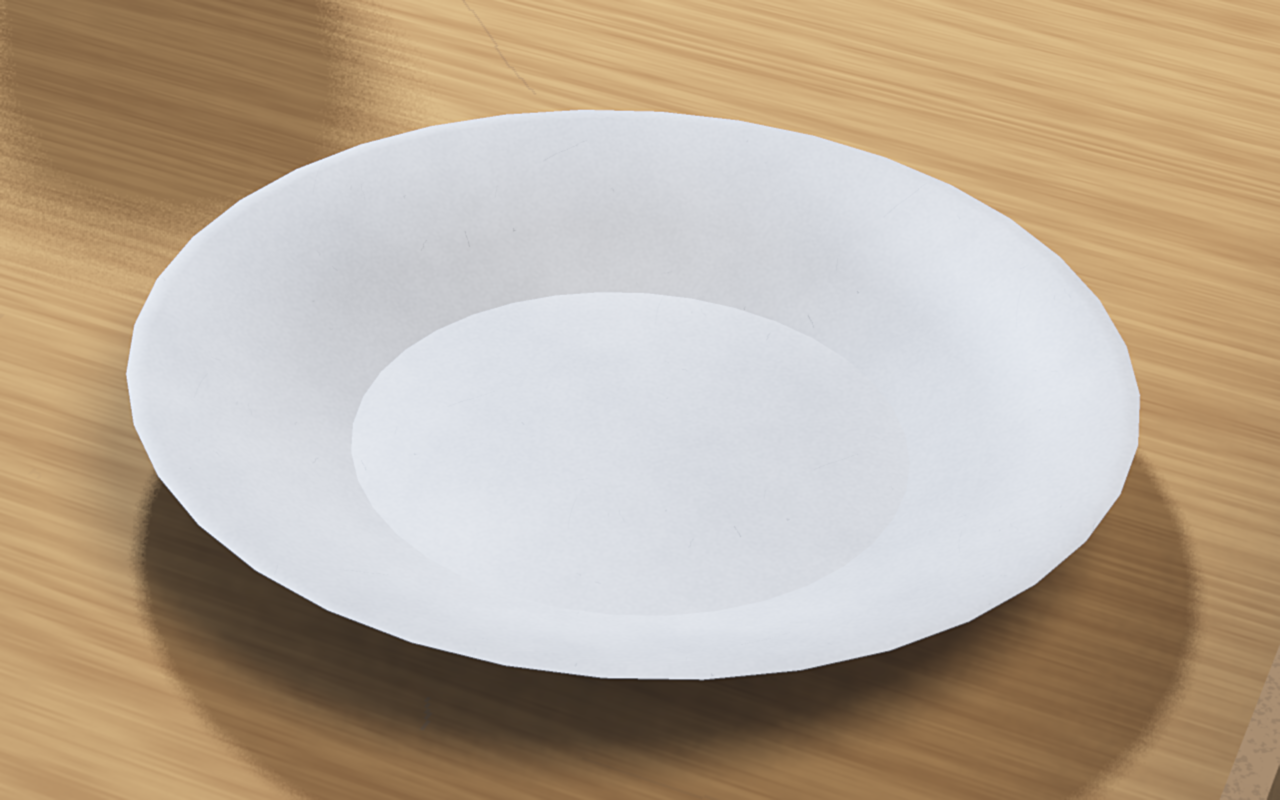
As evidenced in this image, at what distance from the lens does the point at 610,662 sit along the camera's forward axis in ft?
1.602

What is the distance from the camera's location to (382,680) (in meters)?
0.514

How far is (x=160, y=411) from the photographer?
0.535 metres

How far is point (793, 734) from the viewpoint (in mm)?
508

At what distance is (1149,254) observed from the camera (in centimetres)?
62.6

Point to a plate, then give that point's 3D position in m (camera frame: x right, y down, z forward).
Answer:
(633,394), at (-0.001, -0.001, 0.573)

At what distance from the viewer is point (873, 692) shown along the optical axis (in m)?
0.517

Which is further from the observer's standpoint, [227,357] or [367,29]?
[367,29]

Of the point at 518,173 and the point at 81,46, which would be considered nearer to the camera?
the point at 518,173

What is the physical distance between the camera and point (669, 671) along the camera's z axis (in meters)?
0.486

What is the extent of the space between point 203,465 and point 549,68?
0.173m

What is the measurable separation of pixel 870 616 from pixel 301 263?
5.21 inches

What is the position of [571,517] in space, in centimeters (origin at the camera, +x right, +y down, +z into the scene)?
(-1.1, 1.9, 54.4)

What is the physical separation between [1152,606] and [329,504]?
13.2 centimetres

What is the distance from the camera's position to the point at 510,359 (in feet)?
1.904

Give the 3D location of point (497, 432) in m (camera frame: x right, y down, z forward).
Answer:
(-0.024, 0.005, 0.562)

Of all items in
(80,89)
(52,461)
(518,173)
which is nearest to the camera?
(52,461)

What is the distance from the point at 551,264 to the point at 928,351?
0.070m
